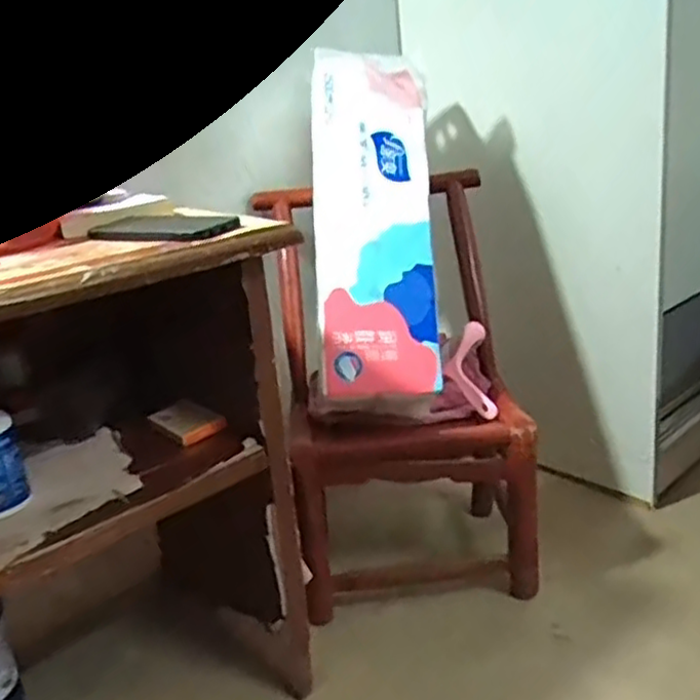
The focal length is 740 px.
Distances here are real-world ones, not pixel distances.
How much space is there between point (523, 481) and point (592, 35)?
27.27 inches

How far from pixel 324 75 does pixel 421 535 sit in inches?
32.67

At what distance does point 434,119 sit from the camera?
1408mm

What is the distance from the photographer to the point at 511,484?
1.145 m

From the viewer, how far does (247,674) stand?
1080 millimetres

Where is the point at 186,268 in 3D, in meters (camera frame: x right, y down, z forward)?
(-0.161, -0.080, 0.726)

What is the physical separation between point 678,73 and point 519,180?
337mm

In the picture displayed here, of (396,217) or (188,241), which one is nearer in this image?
(188,241)

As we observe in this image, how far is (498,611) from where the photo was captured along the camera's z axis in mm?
1130

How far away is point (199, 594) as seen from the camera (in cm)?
119.7

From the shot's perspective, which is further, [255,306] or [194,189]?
[194,189]

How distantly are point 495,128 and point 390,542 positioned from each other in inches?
31.08

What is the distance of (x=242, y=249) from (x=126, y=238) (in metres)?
0.131

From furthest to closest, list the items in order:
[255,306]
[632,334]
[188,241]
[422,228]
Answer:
[632,334], [422,228], [255,306], [188,241]

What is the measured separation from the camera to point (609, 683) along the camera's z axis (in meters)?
1.041

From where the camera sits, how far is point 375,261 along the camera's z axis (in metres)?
1.095

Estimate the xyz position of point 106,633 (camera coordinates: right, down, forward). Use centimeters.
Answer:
(-38.4, 44.8, 116.3)

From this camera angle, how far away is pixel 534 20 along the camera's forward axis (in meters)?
1.228

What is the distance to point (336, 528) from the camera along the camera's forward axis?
1.422m

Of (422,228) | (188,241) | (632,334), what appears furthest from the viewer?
(632,334)

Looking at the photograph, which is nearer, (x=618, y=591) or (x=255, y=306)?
(x=255, y=306)

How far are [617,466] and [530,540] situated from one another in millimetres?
328

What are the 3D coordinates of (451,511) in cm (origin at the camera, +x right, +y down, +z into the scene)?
(19.2, 30.7, 140.1)
